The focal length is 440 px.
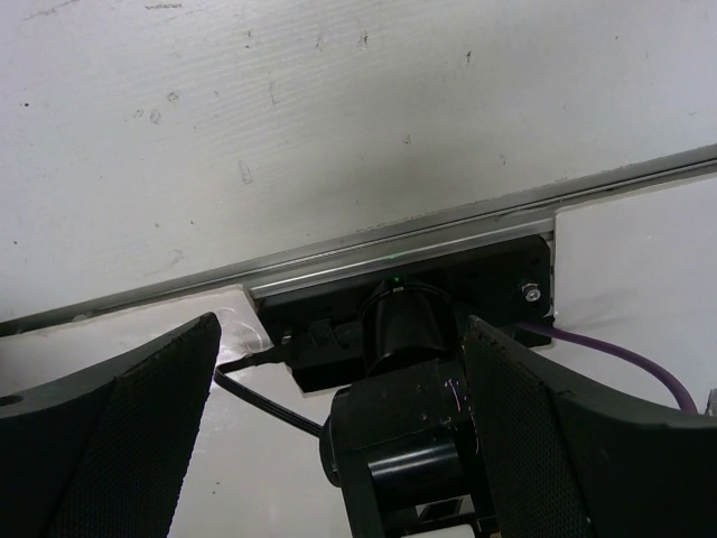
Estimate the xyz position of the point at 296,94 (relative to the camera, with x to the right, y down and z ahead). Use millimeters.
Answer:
(-32, -92, 222)

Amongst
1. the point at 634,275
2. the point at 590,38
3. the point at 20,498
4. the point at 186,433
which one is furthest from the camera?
the point at 634,275

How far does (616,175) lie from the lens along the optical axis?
259 millimetres

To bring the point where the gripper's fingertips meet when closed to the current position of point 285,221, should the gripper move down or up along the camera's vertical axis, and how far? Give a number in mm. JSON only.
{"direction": "up", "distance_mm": 50}

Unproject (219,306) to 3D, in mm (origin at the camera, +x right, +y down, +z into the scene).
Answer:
(-97, 21, 303)

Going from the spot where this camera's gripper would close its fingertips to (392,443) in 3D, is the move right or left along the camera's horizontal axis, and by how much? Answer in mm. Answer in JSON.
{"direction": "right", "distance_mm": 21}

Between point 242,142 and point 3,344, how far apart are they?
0.824ft

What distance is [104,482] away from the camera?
8.3 cm

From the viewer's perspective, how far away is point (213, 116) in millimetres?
228

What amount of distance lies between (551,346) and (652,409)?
0.297 meters

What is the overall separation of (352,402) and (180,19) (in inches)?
7.65

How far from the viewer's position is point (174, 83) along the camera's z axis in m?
0.217

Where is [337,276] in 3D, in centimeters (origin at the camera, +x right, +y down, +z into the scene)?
(-1.4, 0.0, 29.8)

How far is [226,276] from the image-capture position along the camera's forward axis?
299mm

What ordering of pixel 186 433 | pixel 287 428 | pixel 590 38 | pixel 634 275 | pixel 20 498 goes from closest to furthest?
pixel 20 498 → pixel 186 433 → pixel 590 38 → pixel 634 275 → pixel 287 428

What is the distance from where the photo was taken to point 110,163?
24.1 centimetres

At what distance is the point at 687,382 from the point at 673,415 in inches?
15.85

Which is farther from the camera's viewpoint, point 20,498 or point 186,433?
point 186,433

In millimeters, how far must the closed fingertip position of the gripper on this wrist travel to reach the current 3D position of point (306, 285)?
155

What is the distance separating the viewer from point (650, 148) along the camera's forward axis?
0.813 feet

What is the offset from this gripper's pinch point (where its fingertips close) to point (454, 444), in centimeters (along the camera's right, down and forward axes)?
(4.6, 5.4, 3.4)

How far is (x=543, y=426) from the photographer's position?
8.5 cm

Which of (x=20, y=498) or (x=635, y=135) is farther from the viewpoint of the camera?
(x=635, y=135)

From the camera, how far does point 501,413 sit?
10.9cm

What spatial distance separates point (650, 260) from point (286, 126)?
0.255 m

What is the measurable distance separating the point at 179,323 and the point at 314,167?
155 millimetres

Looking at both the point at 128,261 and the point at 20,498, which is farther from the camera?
the point at 128,261
